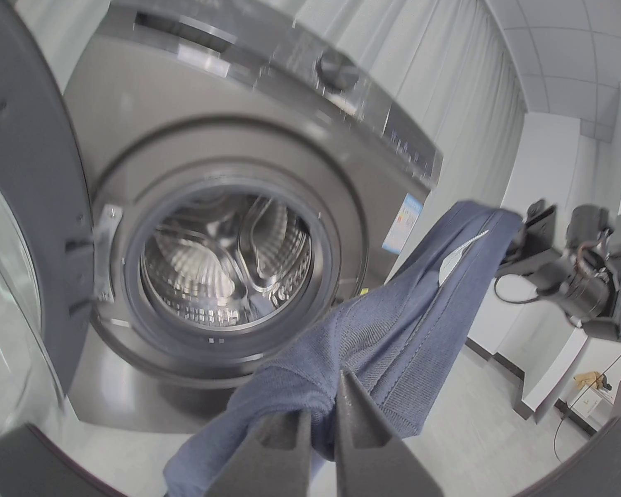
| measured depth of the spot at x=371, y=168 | 322 mm |
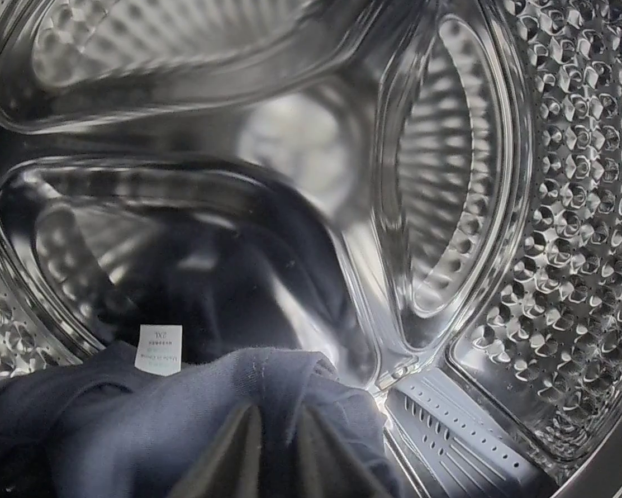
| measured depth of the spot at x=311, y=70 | 183 mm |
